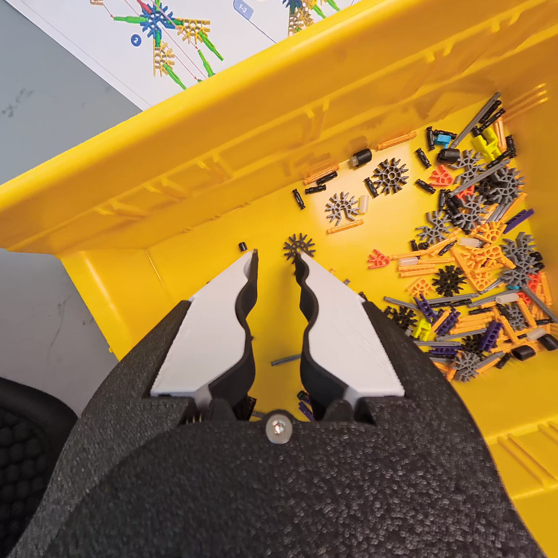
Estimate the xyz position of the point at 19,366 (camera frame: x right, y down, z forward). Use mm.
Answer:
(-218, 74, 197)

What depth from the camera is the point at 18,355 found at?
0.640 feet

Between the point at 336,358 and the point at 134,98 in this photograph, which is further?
the point at 134,98

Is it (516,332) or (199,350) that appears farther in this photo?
(516,332)

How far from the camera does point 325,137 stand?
0.114m

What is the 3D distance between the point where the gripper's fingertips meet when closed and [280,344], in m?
0.073

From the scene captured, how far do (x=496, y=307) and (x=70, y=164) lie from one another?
0.248 meters

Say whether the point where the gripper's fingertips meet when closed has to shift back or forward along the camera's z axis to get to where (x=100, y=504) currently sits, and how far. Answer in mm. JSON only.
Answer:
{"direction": "back", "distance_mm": 111}

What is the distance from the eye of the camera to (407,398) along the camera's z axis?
0.062 m

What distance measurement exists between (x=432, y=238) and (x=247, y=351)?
155 millimetres

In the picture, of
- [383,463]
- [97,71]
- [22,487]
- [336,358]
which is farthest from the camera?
[22,487]

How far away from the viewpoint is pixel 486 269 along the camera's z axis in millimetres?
163

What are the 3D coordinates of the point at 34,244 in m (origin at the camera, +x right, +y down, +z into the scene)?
(-0.108, -0.015, 0.104)

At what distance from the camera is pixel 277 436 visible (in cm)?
5.2

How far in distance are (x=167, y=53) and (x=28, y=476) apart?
34.0 cm

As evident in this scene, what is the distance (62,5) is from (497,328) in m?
0.365

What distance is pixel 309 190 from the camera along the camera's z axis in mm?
160

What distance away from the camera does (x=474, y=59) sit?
0.098 metres

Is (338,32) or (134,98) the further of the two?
(134,98)

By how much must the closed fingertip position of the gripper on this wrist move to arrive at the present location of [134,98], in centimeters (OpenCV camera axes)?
(-9.8, -10.8, 0.6)

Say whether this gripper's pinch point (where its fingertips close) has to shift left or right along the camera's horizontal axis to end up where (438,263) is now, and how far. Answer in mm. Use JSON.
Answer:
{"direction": "right", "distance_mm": 115}

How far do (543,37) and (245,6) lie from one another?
157mm

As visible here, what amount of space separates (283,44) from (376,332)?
0.090m

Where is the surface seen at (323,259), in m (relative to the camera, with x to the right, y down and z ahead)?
(0.032, -0.014, 0.170)

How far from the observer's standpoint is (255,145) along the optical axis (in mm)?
97

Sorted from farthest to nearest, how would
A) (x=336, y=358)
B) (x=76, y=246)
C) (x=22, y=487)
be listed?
(x=22, y=487) > (x=76, y=246) > (x=336, y=358)

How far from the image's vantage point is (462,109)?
152 millimetres
